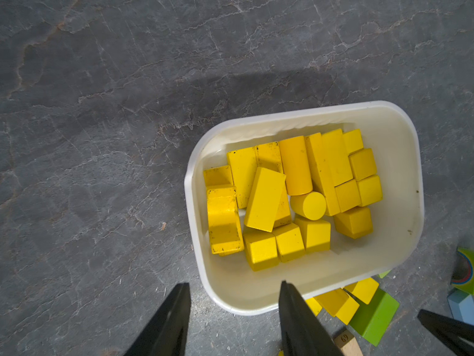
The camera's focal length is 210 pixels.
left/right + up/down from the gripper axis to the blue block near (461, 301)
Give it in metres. right: 0.348 m; down: 0.207 m
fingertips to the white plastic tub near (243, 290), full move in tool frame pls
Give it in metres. right: 0.011 m; down: 0.094 m; forward: 0.072 m
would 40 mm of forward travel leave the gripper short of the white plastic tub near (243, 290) yes
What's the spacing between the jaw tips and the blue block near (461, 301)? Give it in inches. 16.8 in
